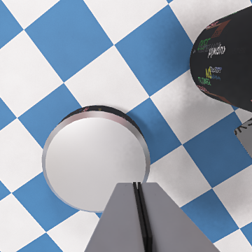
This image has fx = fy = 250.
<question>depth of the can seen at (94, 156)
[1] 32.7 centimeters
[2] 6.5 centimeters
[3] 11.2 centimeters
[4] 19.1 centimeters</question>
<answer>4</answer>
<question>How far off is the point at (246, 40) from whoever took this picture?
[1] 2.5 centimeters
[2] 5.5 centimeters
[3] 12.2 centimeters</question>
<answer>3</answer>
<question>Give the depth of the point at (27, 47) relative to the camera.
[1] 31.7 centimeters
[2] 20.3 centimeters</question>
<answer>2</answer>
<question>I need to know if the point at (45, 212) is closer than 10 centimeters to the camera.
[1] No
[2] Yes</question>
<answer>1</answer>
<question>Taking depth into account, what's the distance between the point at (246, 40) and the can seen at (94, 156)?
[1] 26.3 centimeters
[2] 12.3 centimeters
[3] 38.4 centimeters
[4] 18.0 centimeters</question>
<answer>2</answer>
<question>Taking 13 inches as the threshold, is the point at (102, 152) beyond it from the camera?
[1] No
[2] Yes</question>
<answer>1</answer>
